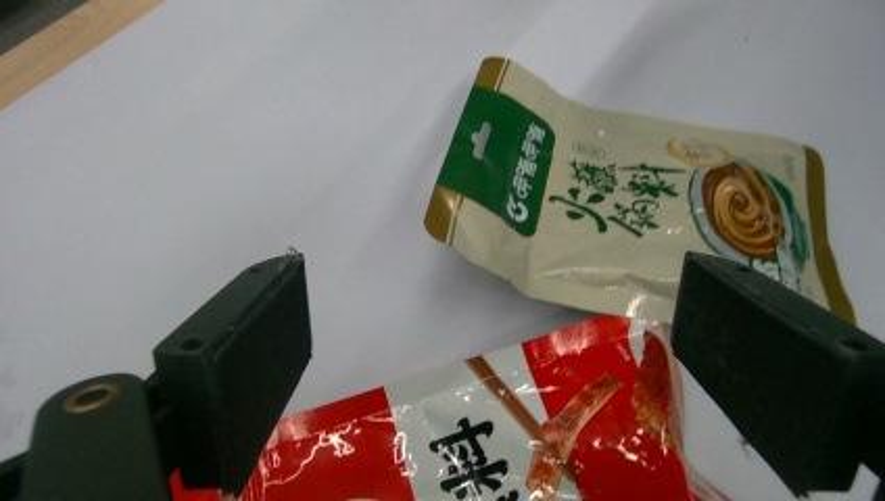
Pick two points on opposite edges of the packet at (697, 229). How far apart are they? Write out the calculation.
Real span: about 17.5 cm
Endpoints: (445, 156), (835, 270)
Apparent span = sqrt((835 - 445)^2 + (270 - 156)^2) = 406 px
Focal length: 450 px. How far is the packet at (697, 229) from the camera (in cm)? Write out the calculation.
Depth = focal length * real span / apparent span = 450 * 17.5 / 406 = 19.4 cm
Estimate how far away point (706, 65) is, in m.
0.259
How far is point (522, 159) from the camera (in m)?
0.216
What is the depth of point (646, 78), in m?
0.258
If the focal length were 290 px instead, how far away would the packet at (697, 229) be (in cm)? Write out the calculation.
Depth = focal length * real span / apparent span = 290 * 17.5 / 406 = 12.5 cm
